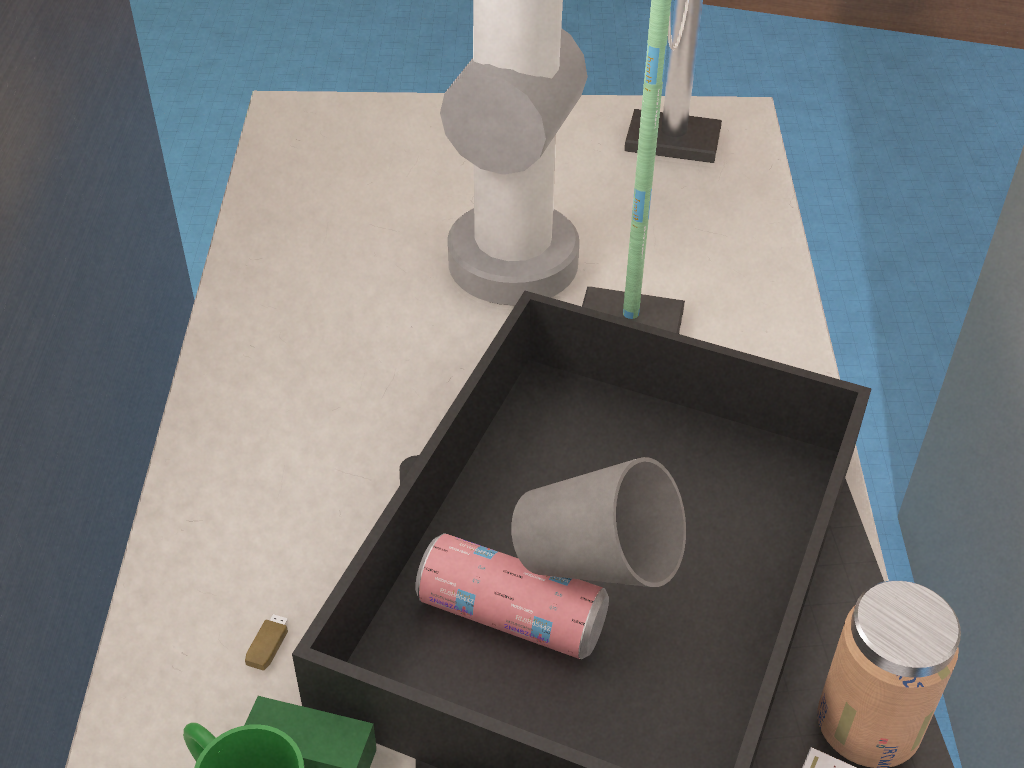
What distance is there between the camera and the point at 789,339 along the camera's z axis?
46.88 inches

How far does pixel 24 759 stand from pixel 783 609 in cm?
66.8

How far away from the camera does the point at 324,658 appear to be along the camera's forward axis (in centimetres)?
85.6

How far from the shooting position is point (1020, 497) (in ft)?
5.021

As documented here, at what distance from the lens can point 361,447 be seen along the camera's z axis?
3.582ft

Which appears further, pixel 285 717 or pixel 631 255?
pixel 631 255

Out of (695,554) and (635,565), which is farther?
(695,554)

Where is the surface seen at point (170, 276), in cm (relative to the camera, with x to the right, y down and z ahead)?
(-41.9, -13.2, 159.7)

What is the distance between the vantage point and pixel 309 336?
3.899 ft

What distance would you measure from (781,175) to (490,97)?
0.423m

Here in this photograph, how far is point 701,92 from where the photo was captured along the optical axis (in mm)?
2870

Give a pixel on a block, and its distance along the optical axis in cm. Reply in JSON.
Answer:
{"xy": [319, 734], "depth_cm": 86.3}

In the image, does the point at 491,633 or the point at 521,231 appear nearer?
the point at 491,633

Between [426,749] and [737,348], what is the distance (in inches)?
19.33

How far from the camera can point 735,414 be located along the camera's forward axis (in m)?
1.106

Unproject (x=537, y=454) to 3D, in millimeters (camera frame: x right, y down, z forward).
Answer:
(21, 59, 1083)

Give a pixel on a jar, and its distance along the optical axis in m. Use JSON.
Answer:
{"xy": [888, 673], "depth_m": 0.811}

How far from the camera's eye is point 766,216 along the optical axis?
1321 mm

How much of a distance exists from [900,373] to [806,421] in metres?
1.242
